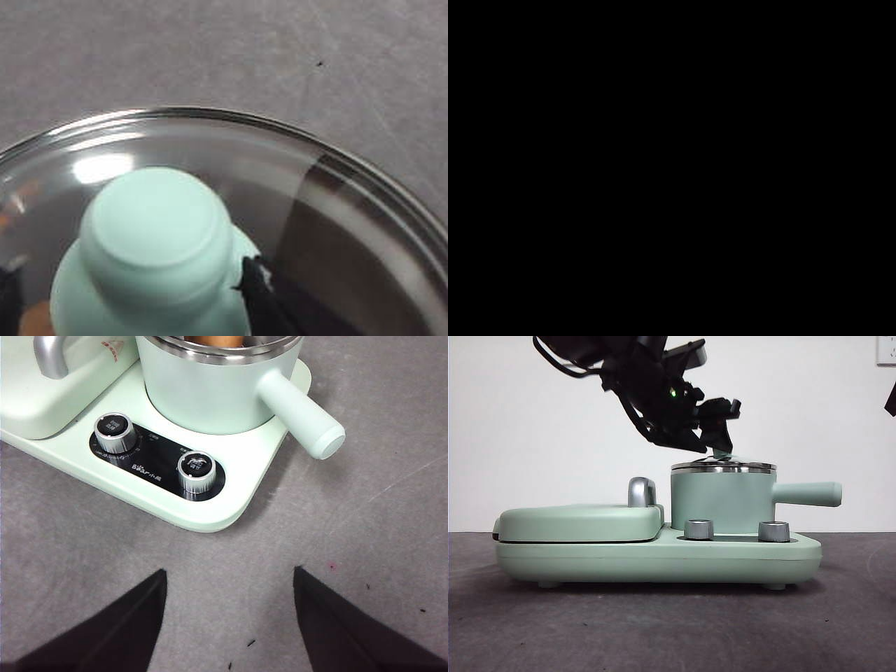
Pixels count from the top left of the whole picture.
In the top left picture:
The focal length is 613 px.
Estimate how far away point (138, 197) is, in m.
0.125
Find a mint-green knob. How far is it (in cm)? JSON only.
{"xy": [152, 267], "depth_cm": 11.5}
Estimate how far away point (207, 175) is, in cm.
20.4
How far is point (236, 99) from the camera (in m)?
0.426
